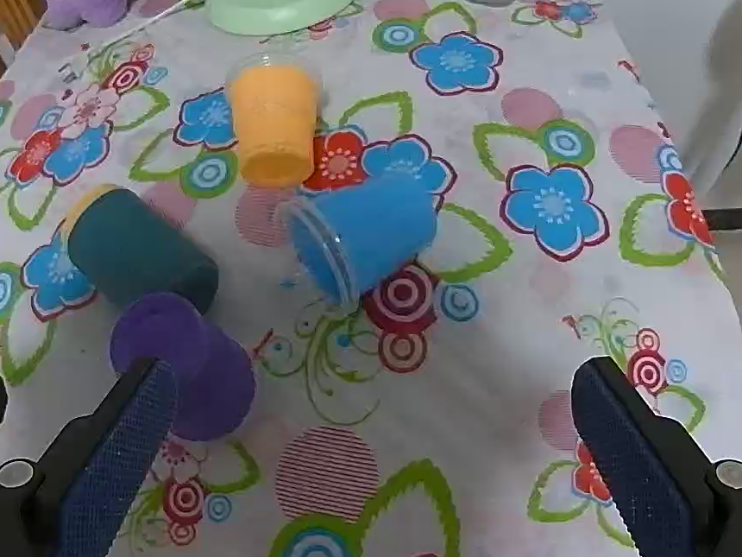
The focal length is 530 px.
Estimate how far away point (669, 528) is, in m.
0.066
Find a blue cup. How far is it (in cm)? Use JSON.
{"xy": [350, 236], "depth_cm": 29.1}
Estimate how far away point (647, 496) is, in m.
0.075
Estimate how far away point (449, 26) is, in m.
0.505
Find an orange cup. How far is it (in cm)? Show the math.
Pixel: (273, 91)
Endpoints: (232, 120), (316, 120)
Size in the image = 316 - 232 = 84 px
True size ≈ 6.1 cm
Distance = focal length × true size / size in the image = 530 × 6.1 / 84 = 38.5 cm
